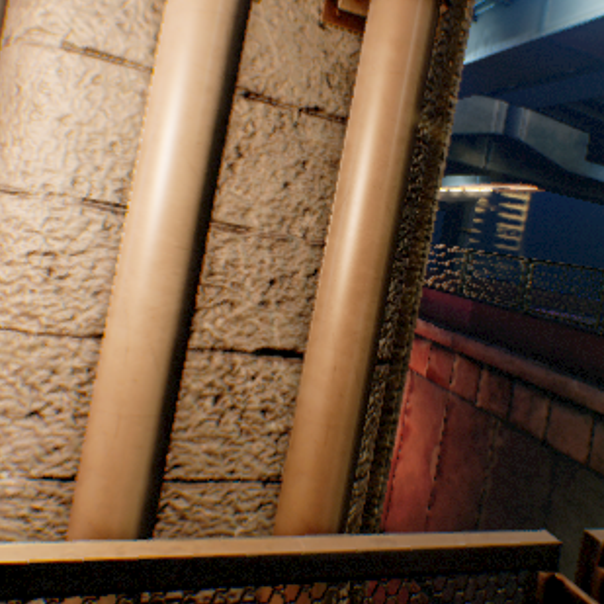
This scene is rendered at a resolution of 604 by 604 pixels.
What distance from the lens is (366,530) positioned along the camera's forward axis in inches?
126

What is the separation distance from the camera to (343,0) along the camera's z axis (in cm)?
176

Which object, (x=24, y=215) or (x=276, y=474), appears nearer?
(x=24, y=215)

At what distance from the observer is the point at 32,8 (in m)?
1.77

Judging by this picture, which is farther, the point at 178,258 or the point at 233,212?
the point at 233,212

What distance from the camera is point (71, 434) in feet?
6.33

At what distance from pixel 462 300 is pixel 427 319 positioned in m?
1.66

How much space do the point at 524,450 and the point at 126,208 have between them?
40.9 feet

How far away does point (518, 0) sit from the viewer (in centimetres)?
1536

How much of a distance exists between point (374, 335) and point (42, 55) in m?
1.20

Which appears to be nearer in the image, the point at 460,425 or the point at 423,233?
the point at 423,233

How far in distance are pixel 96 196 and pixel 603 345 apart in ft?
37.0

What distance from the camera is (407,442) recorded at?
57.1ft

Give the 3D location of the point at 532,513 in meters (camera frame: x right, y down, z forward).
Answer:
(4.61, 4.12, 12.37)

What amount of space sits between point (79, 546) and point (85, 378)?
0.63 m

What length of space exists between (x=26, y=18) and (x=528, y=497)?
42.2ft

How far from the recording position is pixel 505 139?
2707 centimetres

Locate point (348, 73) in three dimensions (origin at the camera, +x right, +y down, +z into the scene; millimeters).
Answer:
(159, -755, 1984)

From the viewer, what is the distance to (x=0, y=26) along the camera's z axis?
302cm

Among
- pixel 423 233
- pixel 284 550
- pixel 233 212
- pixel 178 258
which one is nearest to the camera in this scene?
pixel 284 550

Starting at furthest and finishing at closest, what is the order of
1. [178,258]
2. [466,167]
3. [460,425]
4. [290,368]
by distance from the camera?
1. [466,167]
2. [460,425]
3. [290,368]
4. [178,258]

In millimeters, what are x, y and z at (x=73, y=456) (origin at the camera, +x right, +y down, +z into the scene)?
(-640, 430, 1942)

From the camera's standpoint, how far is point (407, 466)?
17244 mm
